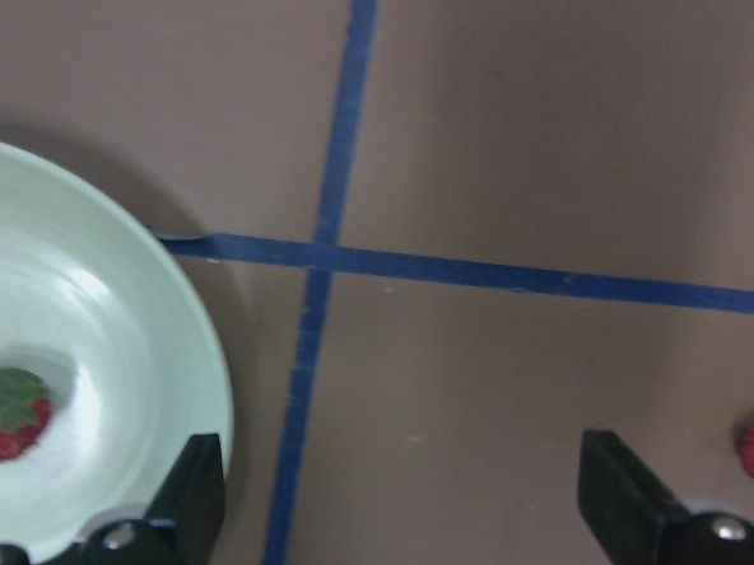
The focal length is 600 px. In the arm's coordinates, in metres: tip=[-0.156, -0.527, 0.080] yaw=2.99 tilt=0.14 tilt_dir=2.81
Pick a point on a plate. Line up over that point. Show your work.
Plate: at (59, 289)
Where the gripper would land: (361, 354)
Gap right in the picture ≈ -0.107 m
Gap up in the picture ≈ 0.033 m
Picture right, in the arm's axes = (cos(yaw), sin(yaw)) = (cos(2.99), sin(2.99)) = (-0.989, 0.151)
Picture up, in the arm's axes = (-sin(yaw), cos(yaw)) = (-0.151, -0.989)
Move = gap right × picture right + gap up × picture up = -0.107 × (-0.989, 0.151) + 0.033 × (-0.151, -0.989) = (0.101, -0.049) m
Target = tip + move = (-0.156, -0.527) + (0.101, -0.049) = (-0.055, -0.576) m
Distance to move = √(0.101² + (-0.049)²) = 0.112 m
Lined up already (within 0.02 m)? 0.112 ≥ 0.02, so no
